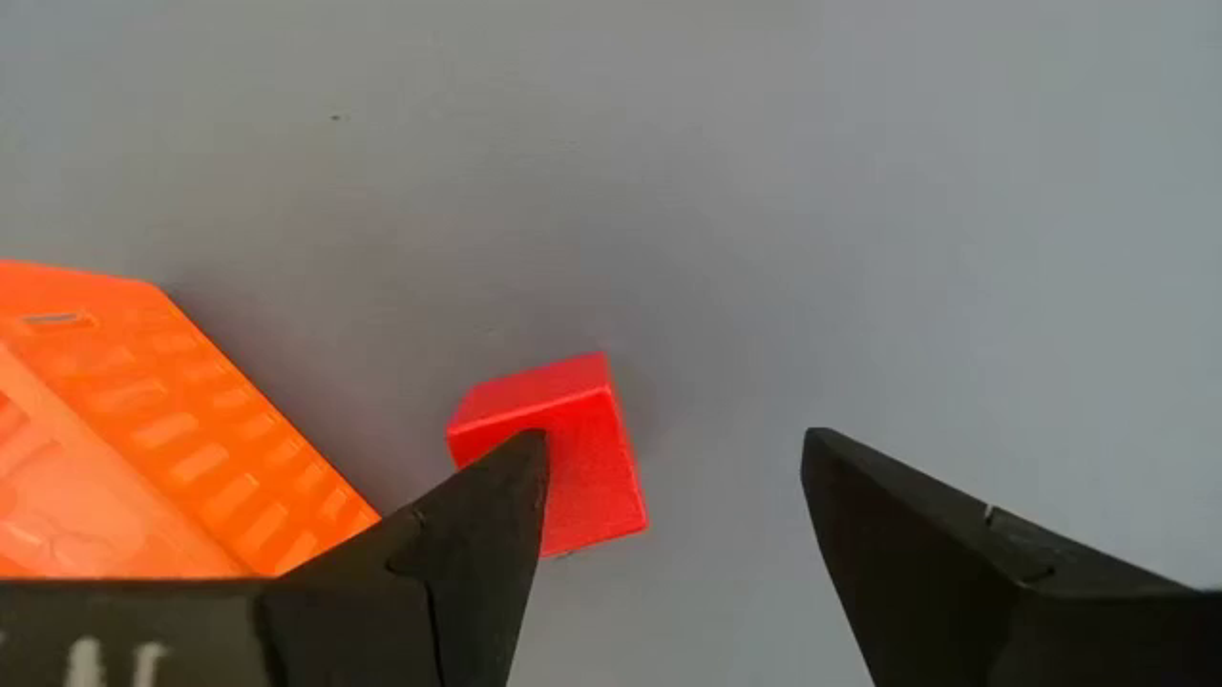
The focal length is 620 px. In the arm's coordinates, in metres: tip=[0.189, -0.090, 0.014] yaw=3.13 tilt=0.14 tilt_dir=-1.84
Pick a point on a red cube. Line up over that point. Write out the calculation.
Red cube: pixel (556, 455)
Spot straight below the gripper: (657, 411)
Gap right in the picture: about -0.020 m
Gap up in the picture: about 0.001 m
Picture right, in the arm's axes = (cos(yaw), sin(yaw)) = (cos(3.13), sin(3.13)) = (-1.000, 0.012)
Picture up, in the arm's axes = (-sin(yaw), cos(yaw)) = (-0.012, -1.000)
Move = gap right * picture right + gap up * picture up = -0.020 * (-1.000, 0.012) + 0.001 * (-0.012, -1.000) = (0.020, -0.001) m
Target = tip + move = (0.189, -0.090) + (0.020, -0.001) = (0.209, -0.091) m
Distance to move = sqrt(0.020^2 + (-0.001)^2) = 0.02002 m
Lined up before the move (within 0.02 m)? 0.02002 >= 0.02, so no
